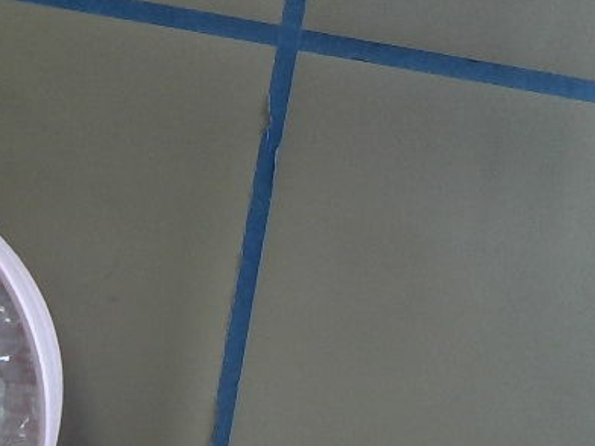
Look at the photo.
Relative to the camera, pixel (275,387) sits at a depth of 344 millimetres.
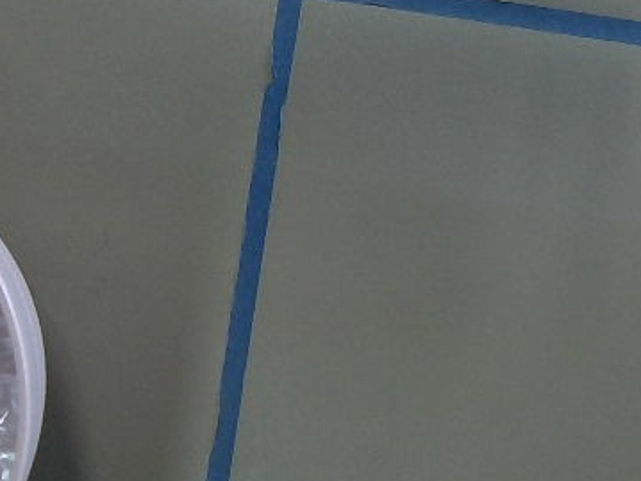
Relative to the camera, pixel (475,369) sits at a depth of 361 millimetres.
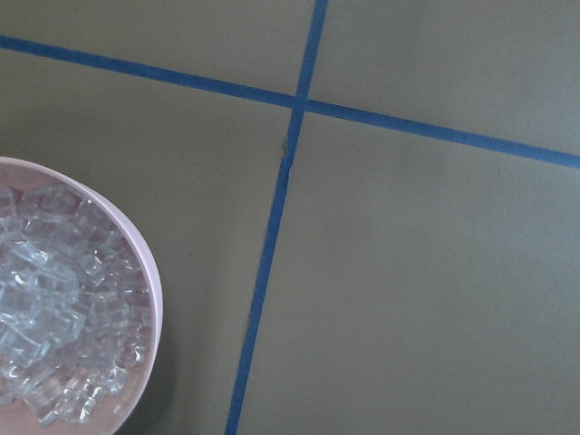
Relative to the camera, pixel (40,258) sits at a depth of 289 millimetres.
